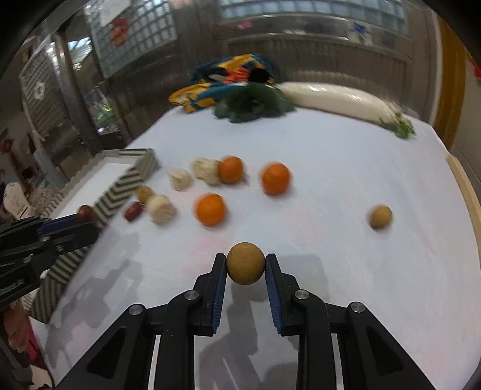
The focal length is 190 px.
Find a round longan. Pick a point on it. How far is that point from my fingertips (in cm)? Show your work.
Where the fingertips would meet: at (243, 264), depth ≈ 12.9 cm
Round longan: at (246, 267), depth ≈ 10.7 cm
Forward = object depth - fingertip depth = 10.7 - 12.9 = -2.2 cm
Right of the fingertips ≈ 0.1 cm
Down from the fingertips ≈ -0.4 cm
Straight-line distance = √(forward² + right² + down²) = √((-2.2)² + 0.1² + (-0.4)²) = 2.2 cm
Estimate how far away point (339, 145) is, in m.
0.25
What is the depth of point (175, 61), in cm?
53.2
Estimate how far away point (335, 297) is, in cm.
11.8
